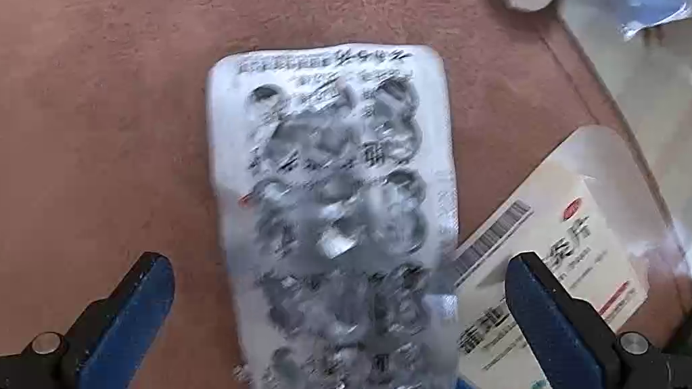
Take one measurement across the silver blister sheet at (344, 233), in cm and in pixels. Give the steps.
Physical size ≈ 7.3 cm
Edges: (221, 244), (457, 224)
Size in the image = √((457 − 221)² + (244 − 224)²) = 237 px
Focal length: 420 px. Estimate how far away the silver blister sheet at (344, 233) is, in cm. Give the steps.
Depth = focal length × physical size ÷ size in the image = 420 × 7.3 ÷ 237 = 12.9 cm
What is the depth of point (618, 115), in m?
0.138
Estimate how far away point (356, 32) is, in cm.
12.0
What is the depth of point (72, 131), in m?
0.109
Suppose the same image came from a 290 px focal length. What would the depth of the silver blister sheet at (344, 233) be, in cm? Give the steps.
Depth = focal length × physical size ÷ size in the image = 290 × 7.3 ÷ 237 = 8.9 cm
